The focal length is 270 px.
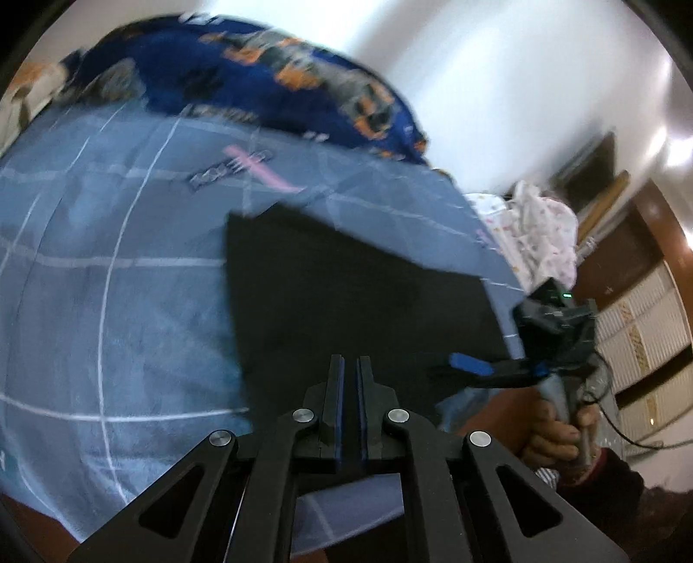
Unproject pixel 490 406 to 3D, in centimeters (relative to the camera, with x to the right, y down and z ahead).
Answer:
(20.0, 15.7, 30.8)

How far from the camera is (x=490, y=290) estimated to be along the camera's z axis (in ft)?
1.641

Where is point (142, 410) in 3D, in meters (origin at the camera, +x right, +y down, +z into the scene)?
(-0.134, 0.077, 0.123)

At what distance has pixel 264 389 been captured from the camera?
0.175 metres

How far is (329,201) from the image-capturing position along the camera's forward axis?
1.137 feet

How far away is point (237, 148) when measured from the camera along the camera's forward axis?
30.5 cm

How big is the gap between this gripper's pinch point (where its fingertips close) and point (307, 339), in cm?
6.8

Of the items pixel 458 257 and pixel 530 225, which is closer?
pixel 458 257

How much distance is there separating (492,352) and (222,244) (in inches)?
15.04

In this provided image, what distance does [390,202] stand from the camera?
44.3 cm

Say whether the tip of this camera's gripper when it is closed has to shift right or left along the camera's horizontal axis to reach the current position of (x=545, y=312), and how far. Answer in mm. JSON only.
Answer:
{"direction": "right", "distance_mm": 158}

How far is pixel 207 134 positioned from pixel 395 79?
517 millimetres

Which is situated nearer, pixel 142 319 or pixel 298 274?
pixel 142 319

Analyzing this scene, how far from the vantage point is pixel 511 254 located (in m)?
0.921

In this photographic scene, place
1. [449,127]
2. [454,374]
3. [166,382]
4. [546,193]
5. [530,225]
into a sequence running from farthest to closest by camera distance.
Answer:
[546,193] → [530,225] → [449,127] → [454,374] → [166,382]

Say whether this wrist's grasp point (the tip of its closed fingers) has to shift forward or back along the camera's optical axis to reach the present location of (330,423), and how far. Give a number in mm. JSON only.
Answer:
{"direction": "back", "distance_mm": 63}

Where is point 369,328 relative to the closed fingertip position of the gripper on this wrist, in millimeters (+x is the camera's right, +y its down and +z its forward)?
(19, -5, 95)

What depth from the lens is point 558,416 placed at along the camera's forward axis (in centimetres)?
17.9

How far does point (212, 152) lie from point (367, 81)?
377 millimetres

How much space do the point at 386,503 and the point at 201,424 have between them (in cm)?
15.2

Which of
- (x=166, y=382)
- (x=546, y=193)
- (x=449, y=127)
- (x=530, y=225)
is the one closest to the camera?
(x=166, y=382)

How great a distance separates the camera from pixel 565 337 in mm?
179

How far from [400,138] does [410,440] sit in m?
0.634

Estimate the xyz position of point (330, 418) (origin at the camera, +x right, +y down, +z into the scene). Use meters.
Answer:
(-0.005, 0.036, 0.070)

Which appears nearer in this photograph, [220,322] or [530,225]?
[220,322]

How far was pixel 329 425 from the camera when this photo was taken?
0.219 ft

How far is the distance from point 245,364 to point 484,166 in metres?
1.131
